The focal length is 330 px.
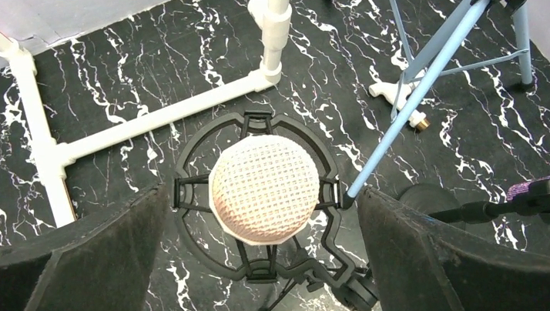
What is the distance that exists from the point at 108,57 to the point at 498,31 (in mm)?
689

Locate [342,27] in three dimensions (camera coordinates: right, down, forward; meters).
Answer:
(0.119, -0.227, 0.588)

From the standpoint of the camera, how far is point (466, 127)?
54.9 cm

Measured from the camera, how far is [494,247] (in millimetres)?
84

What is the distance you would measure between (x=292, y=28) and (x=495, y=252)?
0.564 meters

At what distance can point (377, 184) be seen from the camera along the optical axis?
0.519 m

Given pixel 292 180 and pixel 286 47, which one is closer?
pixel 292 180

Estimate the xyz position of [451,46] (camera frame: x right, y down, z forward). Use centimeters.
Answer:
(18.4, -11.4, 35.0)

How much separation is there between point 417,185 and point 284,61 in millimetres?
292

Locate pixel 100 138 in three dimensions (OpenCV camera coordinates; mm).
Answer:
(-263, -25, 494)

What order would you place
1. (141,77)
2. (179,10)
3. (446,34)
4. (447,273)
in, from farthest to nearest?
(179,10) → (141,77) → (446,34) → (447,273)

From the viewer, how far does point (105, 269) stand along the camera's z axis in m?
0.091

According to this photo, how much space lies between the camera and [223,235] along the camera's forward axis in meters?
0.490

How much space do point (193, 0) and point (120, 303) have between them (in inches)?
23.50

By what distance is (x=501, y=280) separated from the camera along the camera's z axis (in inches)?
2.37

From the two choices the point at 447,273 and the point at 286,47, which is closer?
the point at 447,273

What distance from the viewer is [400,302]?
10.4 centimetres

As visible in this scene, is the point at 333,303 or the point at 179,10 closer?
the point at 333,303

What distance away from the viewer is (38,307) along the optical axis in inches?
2.52

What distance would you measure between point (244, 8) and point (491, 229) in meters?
0.542

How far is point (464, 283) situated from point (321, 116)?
0.483 meters

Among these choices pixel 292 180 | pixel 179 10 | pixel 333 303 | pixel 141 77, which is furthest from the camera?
pixel 179 10

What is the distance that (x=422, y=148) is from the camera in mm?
537
